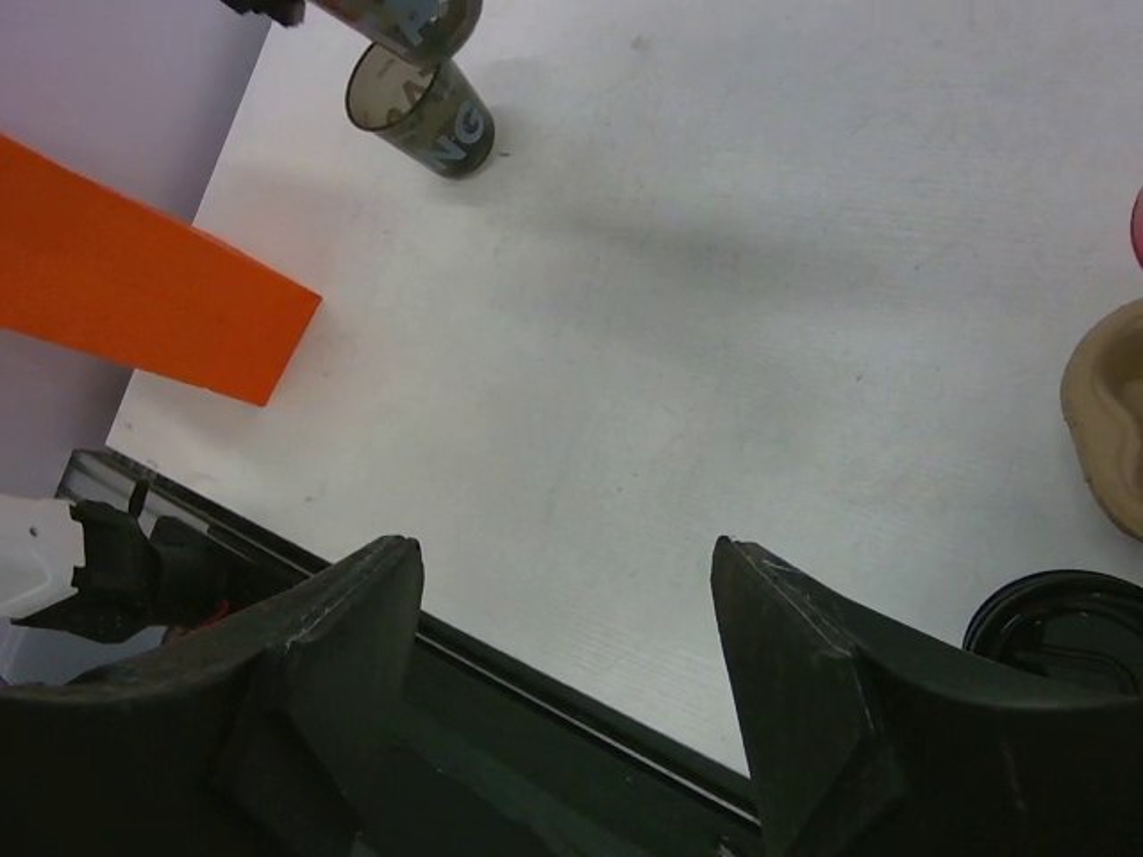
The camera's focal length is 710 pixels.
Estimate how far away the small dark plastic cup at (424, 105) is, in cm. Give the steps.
Actual size ≈ 11.3 cm
Endpoints: (355, 66), (492, 144)
Size in the image = sqrt((492 - 355)^2 + (144 - 66)^2) = 158 px
Distance from the camera = focal length * actual size / size in the image = 710 * 11.3 / 158 = 50.8 cm
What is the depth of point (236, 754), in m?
0.066
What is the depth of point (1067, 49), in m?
0.373
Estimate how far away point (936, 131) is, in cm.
39.6
